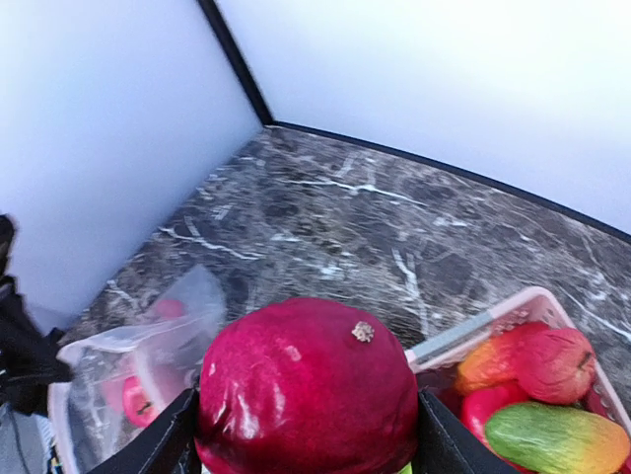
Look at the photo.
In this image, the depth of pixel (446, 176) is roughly 19.4 inches.
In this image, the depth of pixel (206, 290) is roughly 20.2 inches.
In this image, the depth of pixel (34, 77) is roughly 16.3 inches.
